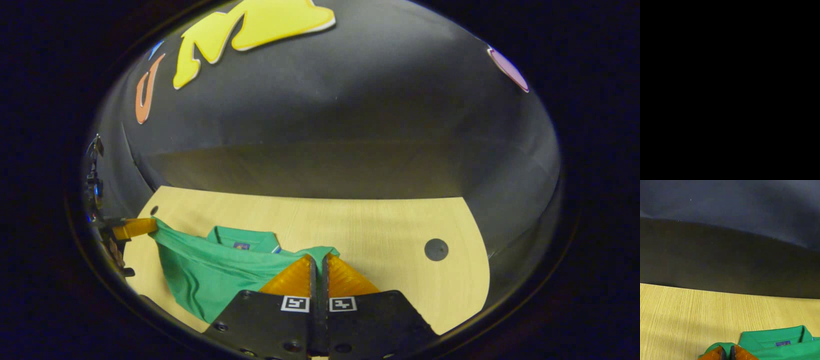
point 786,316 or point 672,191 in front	point 672,191
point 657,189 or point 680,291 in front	point 657,189
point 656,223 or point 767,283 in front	point 656,223
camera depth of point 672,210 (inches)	7.2
